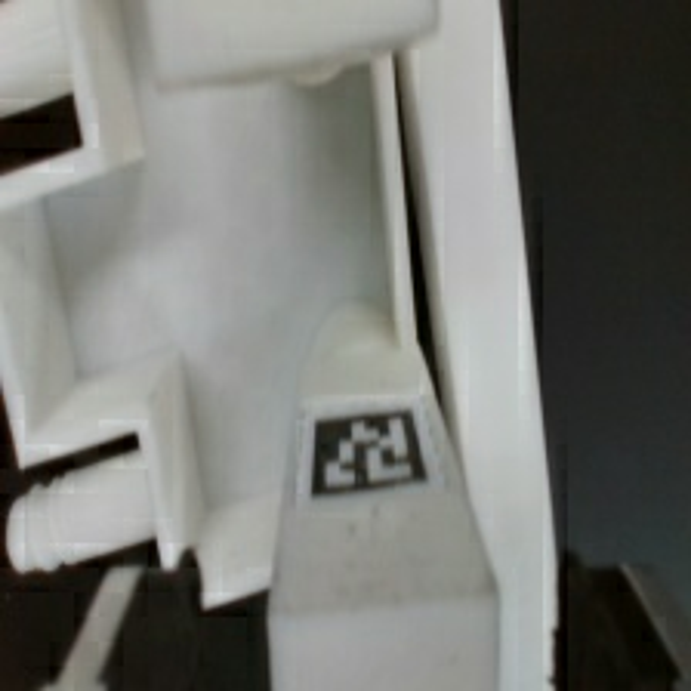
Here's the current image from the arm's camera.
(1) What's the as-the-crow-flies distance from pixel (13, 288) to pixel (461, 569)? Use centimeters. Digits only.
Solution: 12.1
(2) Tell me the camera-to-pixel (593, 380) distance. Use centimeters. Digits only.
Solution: 15.2
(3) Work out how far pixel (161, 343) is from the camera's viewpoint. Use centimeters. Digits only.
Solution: 14.7
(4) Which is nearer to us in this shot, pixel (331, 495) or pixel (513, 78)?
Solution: pixel (331, 495)
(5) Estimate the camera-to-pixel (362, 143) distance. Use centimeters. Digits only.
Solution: 13.9
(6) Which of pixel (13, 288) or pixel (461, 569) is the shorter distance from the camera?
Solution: pixel (461, 569)
